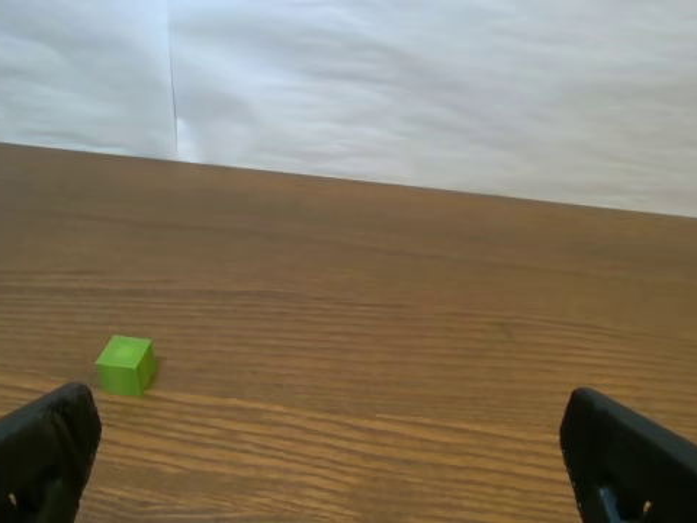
**Question:** Now find how far the surface at column 542, row 127 is from the white backdrop seen at column 475, row 87. (in centimetres) Number only.
**Answer:** 9.7

**Question:** Of the two, the white backdrop seen at column 475, row 87 and the surface at column 632, row 493, which one is farther back?
**Answer:** white backdrop seen at column 475, row 87

**Question:** How far does the camera sit from the surface at column 116, row 204 in centimetres? Number only.
**Answer:** 50.6

**Question:** What is the distance between the camera and the surface at column 542, row 127 in centimetres? Number only.
**Answer:** 58.0

